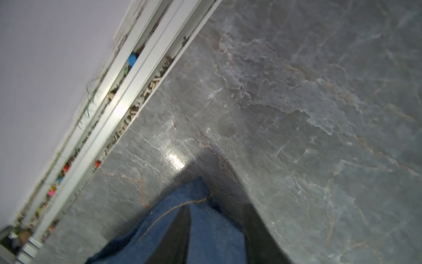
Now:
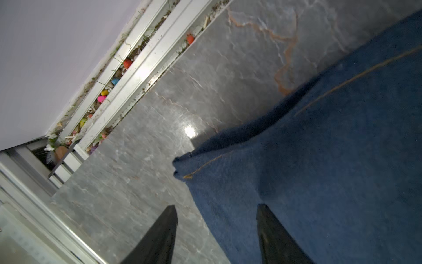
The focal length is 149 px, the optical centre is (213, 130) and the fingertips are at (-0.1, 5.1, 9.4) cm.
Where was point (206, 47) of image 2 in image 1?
[95, 186]
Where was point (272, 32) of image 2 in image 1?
[129, 178]
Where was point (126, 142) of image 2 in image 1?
[61, 241]
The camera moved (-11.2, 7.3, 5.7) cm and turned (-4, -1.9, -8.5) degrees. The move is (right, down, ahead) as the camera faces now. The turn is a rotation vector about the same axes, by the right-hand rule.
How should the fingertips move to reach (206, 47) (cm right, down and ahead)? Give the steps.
In image 1: (95, 186)
Lens distortion: small, but non-square pixels can throw off triangulation
Depth ≈ 9.5 cm
Right of the camera ≈ -0.4 cm
Down from the camera ≈ -4.9 cm
From the fingertips = (right, down, depth) - fingertips = (-0.4, -4.9, 9.5) - (-0.1, 5.1, 9.4) = (-0.3, -10.0, 0.1) cm
Between the fingers? no
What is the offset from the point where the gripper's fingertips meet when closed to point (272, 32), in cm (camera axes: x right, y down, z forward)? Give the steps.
In image 1: (129, 178)
Lens distortion: small
With the camera's turn undone = (129, 178) rotated by (4, 1.9, 8.5) degrees = (132, 154)
Disparity in x = 132 - 272 = -140 px
Pixels from centre = 132 - 213 = -81 px
Depth = (focal length · move right - pixels from centre · move ahead) / disparity = (149 · (-11.2) - (-81) · 5.7) / (-140) = (-1668.8 - (-461.7)) / (-140) = -1207.1 / (-140) = 8.6 cm
Right of the camera ≈ 3.5 cm
Down from the camera ≈ -5.3 cm
From the fingertips = (right, down, depth) - fingertips = (3.5, -5.3, 8.6) - (-0.1, 5.1, 9.4) = (3.6, -10.4, -0.8) cm
Between the fingers? no
